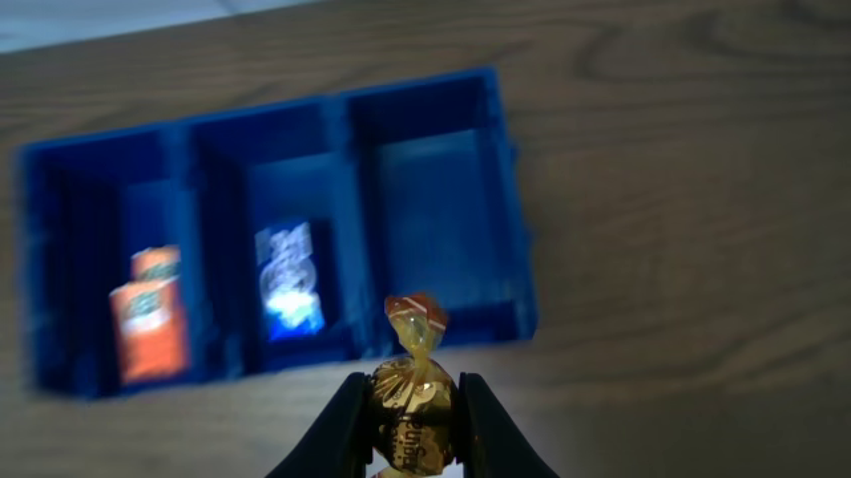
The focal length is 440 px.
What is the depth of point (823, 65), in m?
0.336
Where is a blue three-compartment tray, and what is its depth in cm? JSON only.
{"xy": [379, 161], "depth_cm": 33.6}
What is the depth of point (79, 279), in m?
0.279
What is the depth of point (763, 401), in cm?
30.5
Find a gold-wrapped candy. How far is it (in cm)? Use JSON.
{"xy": [415, 391], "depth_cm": 8.2}
